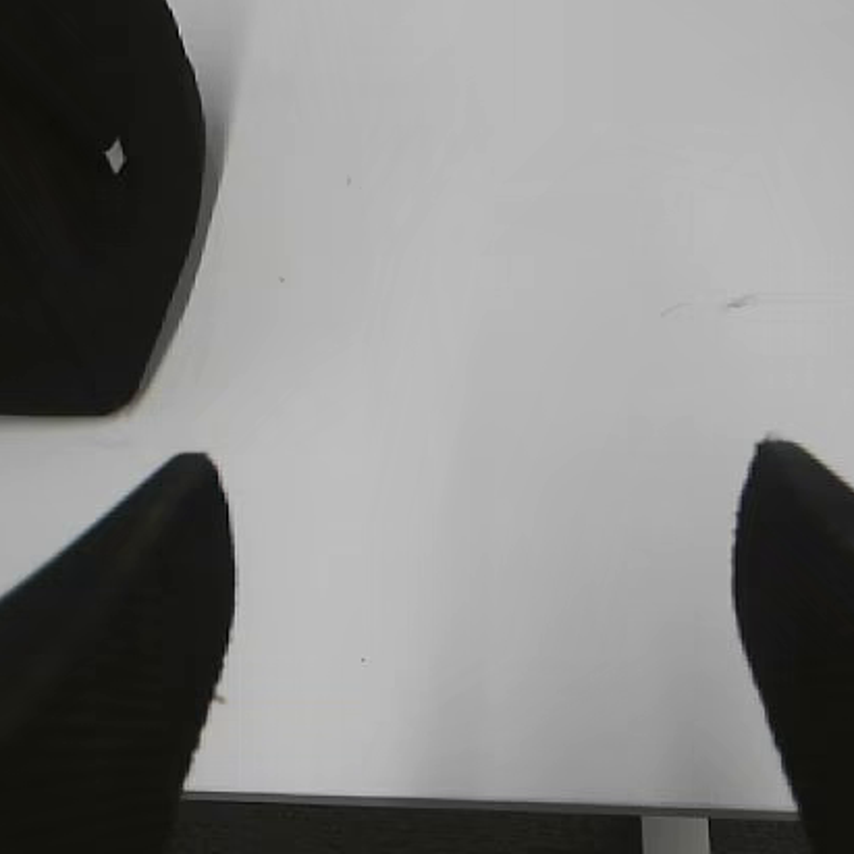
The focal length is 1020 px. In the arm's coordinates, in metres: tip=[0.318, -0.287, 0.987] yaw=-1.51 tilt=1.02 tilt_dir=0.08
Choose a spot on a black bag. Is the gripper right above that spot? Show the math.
Black bag: pixel (34, 277)
Spot straight below the gripper: (497, 827)
Offset right in the picture ≈ -0.146 m
Offset up in the picture ≈ 0.150 m
Picture right, in the arm's axes = (cos(yaw), sin(yaw)) = (cos(-1.51), sin(-1.51)) = (0.061, -0.998)
Picture up, in the arm's axes = (-sin(yaw), cos(yaw)) = (0.998, 0.061)
Move = offset right × picture right + offset up × picture up = -0.146 × (0.061, -0.998) + 0.150 × (0.998, 0.061) = (0.141, 0.155) m
Target = tip + move = (0.318, -0.287) + (0.141, 0.155) = (0.459, -0.132) m
Distance to move = √(0.141² + 0.155²) = 0.210 m
Lined up (within 0.02 m)? 0.210 ≥ 0.02, so no
